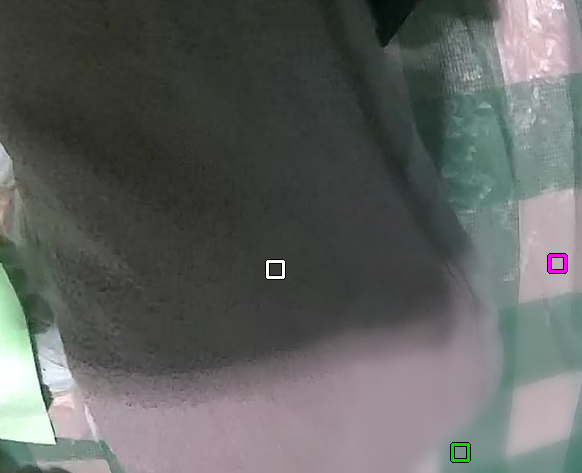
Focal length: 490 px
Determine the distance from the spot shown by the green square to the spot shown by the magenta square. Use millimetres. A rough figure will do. 77 mm or so.
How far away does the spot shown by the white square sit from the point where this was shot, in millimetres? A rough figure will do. Approximately 93 mm.
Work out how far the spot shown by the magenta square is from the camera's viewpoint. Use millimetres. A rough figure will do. Maybe 144 mm.
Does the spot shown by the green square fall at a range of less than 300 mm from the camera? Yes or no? Yes
